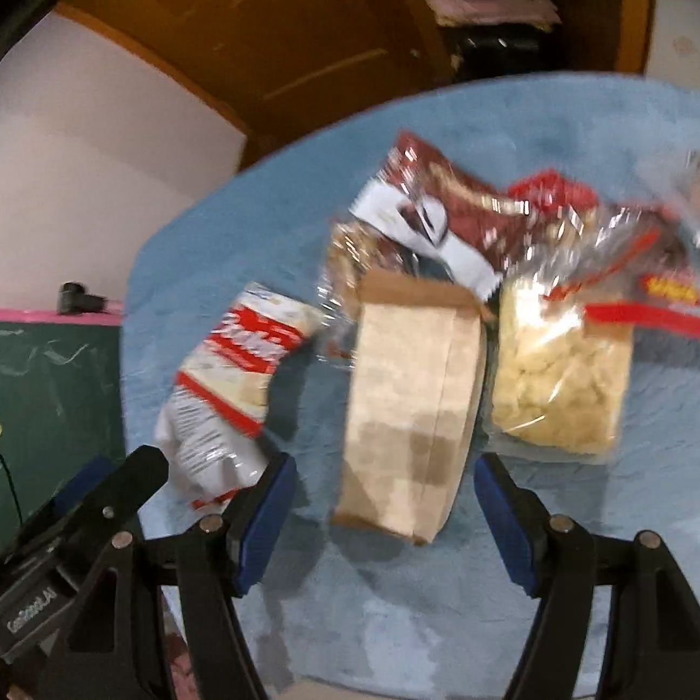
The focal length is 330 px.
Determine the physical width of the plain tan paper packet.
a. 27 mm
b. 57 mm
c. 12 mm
b
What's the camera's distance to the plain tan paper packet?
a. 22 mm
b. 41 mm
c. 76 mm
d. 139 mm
d
